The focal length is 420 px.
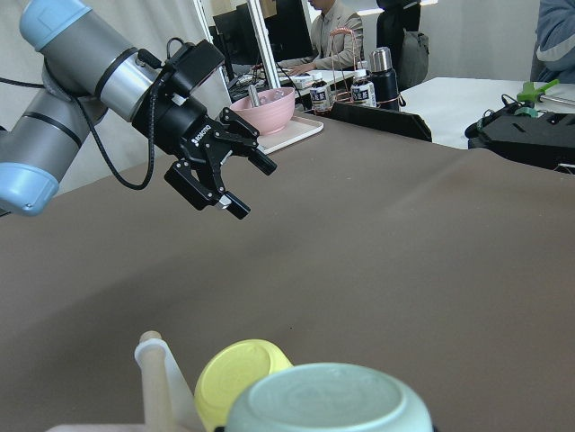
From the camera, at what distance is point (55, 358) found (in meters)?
0.56

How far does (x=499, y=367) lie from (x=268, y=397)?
0.34 m

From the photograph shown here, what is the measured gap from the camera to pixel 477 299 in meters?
0.46

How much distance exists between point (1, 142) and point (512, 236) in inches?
24.34

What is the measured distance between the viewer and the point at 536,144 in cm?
69.8

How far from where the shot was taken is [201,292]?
611mm

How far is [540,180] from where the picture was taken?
634 mm

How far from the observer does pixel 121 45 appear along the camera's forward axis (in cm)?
44.4

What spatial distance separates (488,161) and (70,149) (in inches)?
25.48

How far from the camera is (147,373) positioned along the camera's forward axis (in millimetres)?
240

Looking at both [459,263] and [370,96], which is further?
[370,96]

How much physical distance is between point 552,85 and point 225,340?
4.082ft

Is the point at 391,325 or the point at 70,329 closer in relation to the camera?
the point at 391,325

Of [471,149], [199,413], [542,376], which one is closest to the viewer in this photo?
[199,413]

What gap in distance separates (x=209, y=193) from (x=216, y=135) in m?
0.07

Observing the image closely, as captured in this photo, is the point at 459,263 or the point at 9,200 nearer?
the point at 9,200

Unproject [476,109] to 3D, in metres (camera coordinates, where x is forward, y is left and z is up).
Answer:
(1.266, -0.573, 0.321)

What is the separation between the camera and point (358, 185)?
0.78 m

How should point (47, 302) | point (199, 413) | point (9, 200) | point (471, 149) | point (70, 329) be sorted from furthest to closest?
point (471, 149) → point (47, 302) → point (70, 329) → point (9, 200) → point (199, 413)

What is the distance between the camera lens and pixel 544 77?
1.39 meters

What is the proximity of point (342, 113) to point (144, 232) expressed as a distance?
2.091 ft

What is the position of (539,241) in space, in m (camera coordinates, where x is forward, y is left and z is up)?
(0.513, -0.311, -0.033)

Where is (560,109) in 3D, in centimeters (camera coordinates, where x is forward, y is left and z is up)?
(108.5, -71.2, 27.6)
